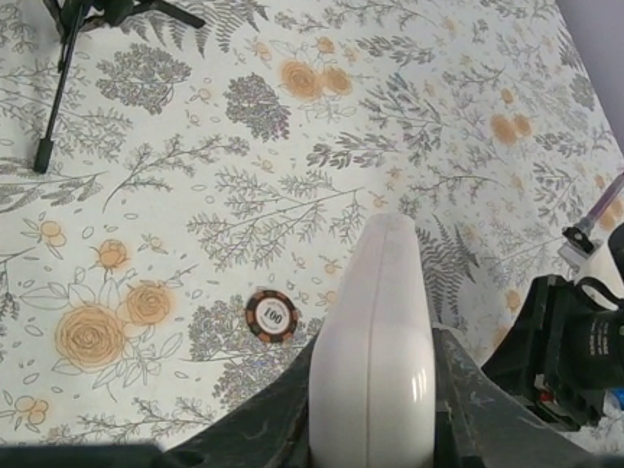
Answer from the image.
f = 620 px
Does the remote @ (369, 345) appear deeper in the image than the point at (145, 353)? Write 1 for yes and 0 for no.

0

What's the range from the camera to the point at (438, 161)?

approx. 0.617 m

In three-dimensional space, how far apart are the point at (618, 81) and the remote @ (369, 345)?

approx. 0.905 m

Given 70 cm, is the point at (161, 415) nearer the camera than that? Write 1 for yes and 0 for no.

1

